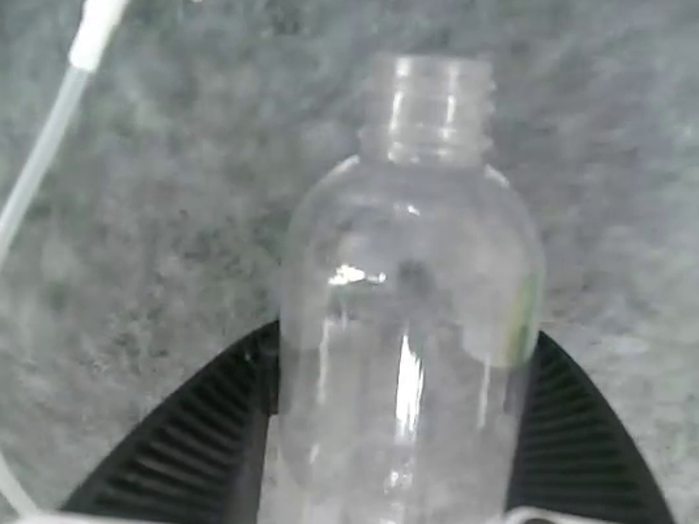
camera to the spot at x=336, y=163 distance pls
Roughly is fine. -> 11 centimeters.
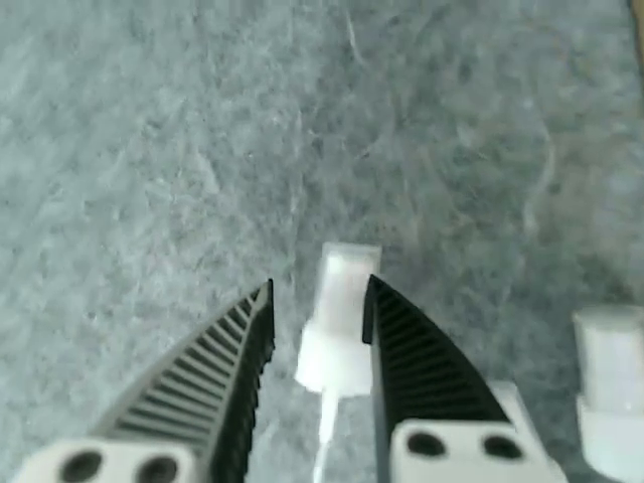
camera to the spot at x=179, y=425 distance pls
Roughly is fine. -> 8 centimeters.
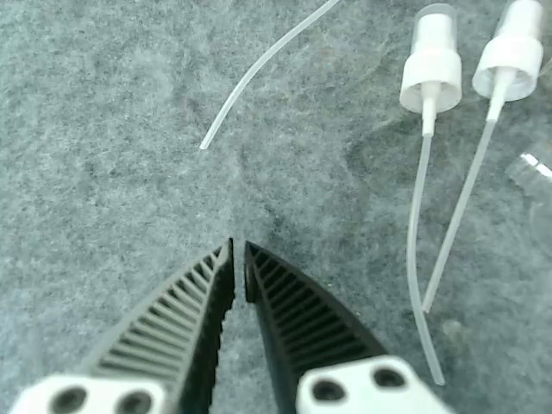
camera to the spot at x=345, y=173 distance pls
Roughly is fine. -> 16 centimeters.
